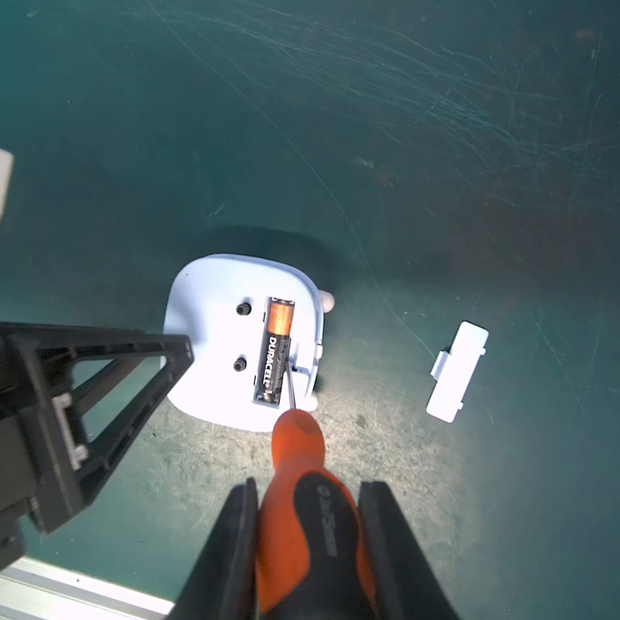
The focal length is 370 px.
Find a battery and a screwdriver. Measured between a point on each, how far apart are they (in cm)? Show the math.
Battery: pixel (279, 308), depth ≈ 20.5 cm
Screwdriver: pixel (315, 586), depth ≈ 6.2 cm
Difference across the image ≈ 4.2 cm
Depth difference = 20.5 - 6.2 = 14.3 cm
Straight-line distance = sqrt(difference across the image^2 + depth difference^2) = sqrt(4.2^2 + 14.3^2) = 14.9 cm
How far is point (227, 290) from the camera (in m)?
0.211
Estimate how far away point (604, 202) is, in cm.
21.6
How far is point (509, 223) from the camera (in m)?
0.224
